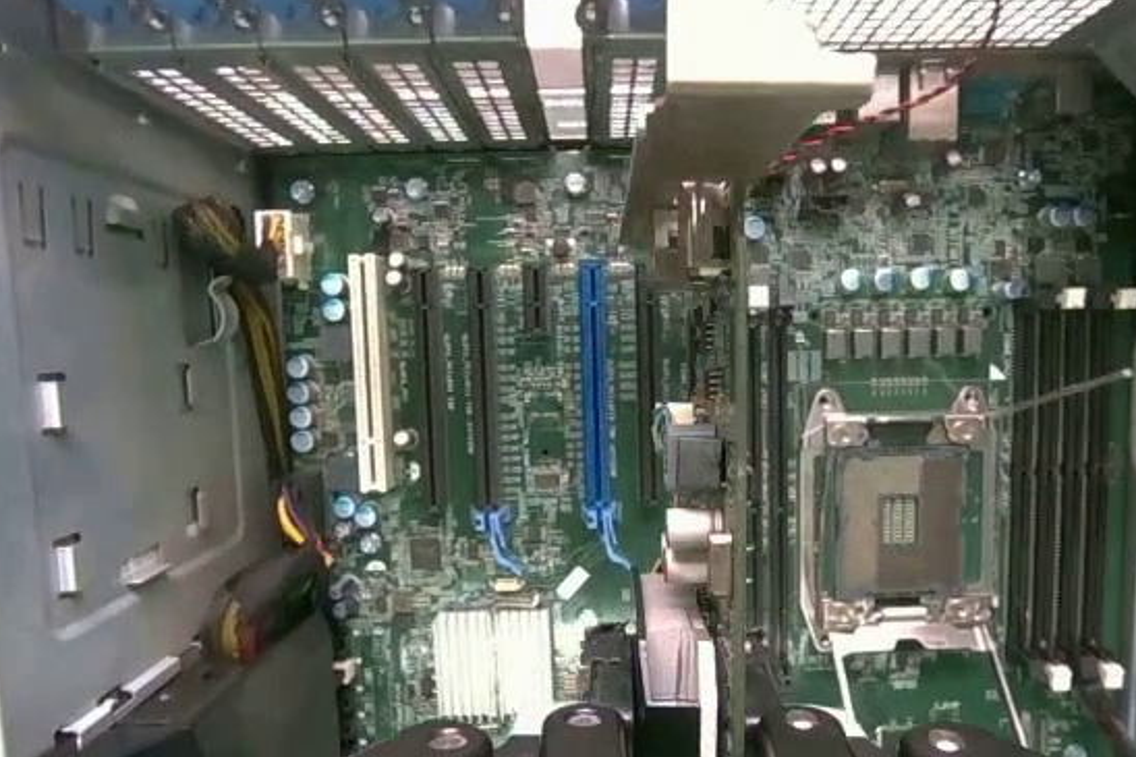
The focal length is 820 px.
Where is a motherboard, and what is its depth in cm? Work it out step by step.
Pixel: (525, 432)
Opposite edges: (289, 398), (1124, 428)
Apparent size = sqrt((1124 - 289)^2 + (428 - 398)^2) = 836 px
Physical size: about 31.9 cm
Distance from the camera = focal length * physical size / apparent size = 820 * 31.9 / 836 = 31.3 cm
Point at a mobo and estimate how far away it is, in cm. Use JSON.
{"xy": [879, 264], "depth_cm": 30.8}
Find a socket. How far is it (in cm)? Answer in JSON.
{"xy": [902, 523], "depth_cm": 31.7}
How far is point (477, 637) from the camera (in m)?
0.312
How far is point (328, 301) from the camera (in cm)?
29.8
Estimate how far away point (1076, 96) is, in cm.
28.1
